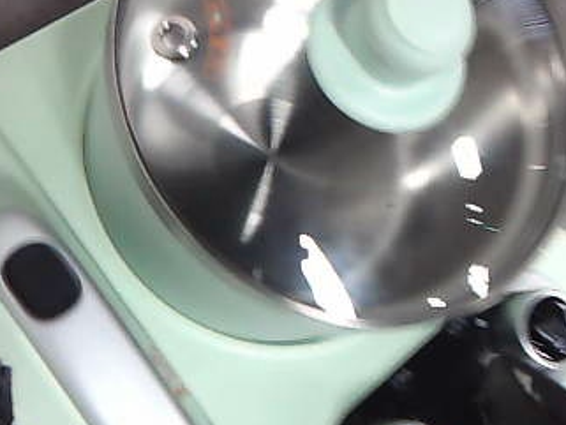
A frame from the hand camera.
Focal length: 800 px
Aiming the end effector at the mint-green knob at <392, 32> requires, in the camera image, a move up.
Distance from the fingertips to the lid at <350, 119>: 12.2 cm.
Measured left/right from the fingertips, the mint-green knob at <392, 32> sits 3.6 cm to the right.
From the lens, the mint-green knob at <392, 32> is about 21.0 cm away.
